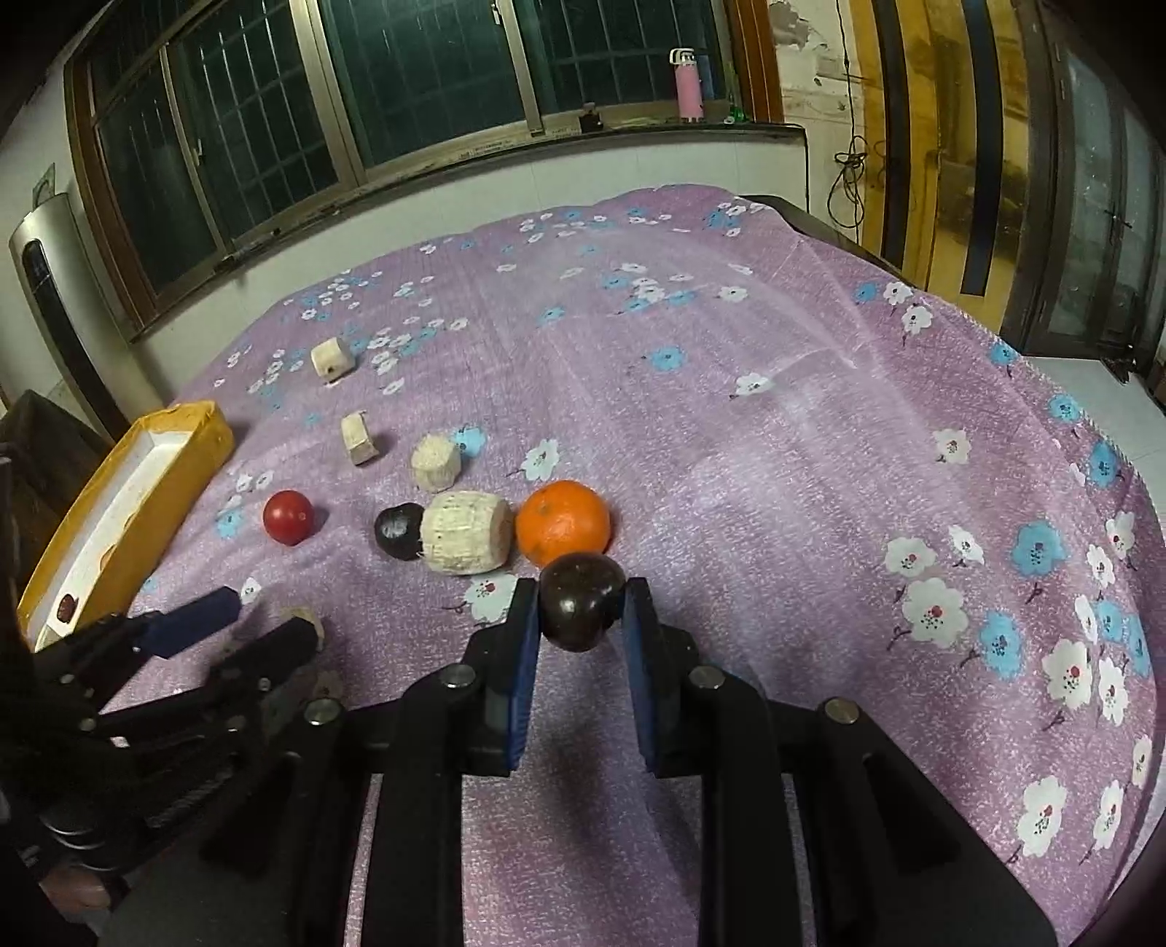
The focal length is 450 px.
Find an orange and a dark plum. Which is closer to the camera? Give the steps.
Orange: at (562, 531), depth ~ 15.2 cm
Dark plum: at (578, 609), depth ~ 10.6 cm
Depths: 10.6 < 15.2
Closer to the camera: dark plum
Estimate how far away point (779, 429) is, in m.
0.176
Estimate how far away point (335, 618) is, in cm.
16.6
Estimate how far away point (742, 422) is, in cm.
18.5
